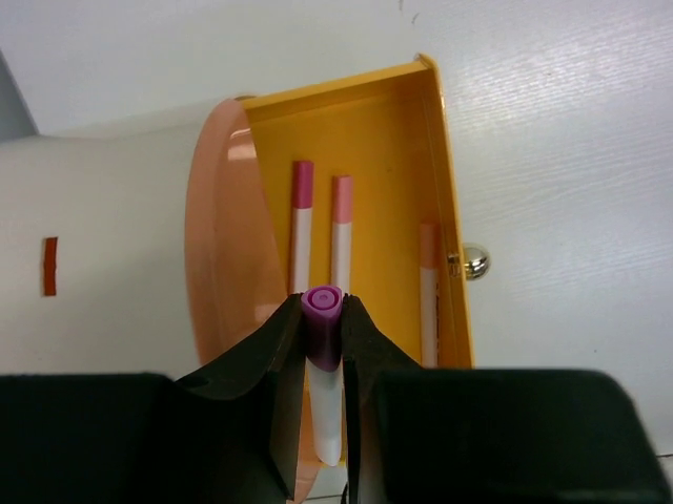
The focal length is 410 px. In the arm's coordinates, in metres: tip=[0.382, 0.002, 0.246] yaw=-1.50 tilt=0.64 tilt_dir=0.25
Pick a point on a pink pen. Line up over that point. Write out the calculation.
Pink pen: pixel (321, 303)
Where the gripper would land: (354, 234)
Error right in the image ≈ 0.004 m
Error up in the image ≈ 0.009 m, ignoring height (the point only appears below the landing spot because of the viewpoint)
Image right, in the arm's axes = (cos(yaw), sin(yaw)) = (cos(-1.50), sin(-1.50)) = (0.071, -0.997)
Image up, in the arm's axes = (-sin(yaw), cos(yaw)) = (0.997, 0.071)
Move = error right × image right + error up × image up = 0.004 × (0.071, -0.997) + 0.009 × (0.997, 0.071) = (0.009, -0.003) m
Target = tip + move = (0.382, 0.002) + (0.009, -0.003) = (0.391, -0.001) m
Length of the move = √(0.009² + (-0.003)²) = 0.009 m
Lined up to begin with (within 0.02 m)? 0.009 < 0.02, so yes
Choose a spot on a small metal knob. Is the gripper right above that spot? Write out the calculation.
Small metal knob: pixel (477, 257)
Where the gripper would land: (354, 234)
Error right in the image ≈ 0.074 m
Error up in the image ≈ -0.005 m
Image right, in the arm's axes = (cos(yaw), sin(yaw)) = (cos(-1.50), sin(-1.50)) = (0.071, -0.997)
Image up, in the arm's axes = (-sin(yaw), cos(yaw)) = (0.997, 0.071)
Move = error right × image right + error up × image up = 0.074 × (0.071, -0.997) + (-0.005) × (0.997, 0.071) = (0.000, -0.074) m
Target = tip + move = (0.382, 0.002) + (0.000, -0.074) = (0.382, -0.072) m
Length of the move = √(0.000² + (-0.074)²) = 0.074 m
Lined up (within 0.02 m)? 0.074 ≥ 0.02, so no
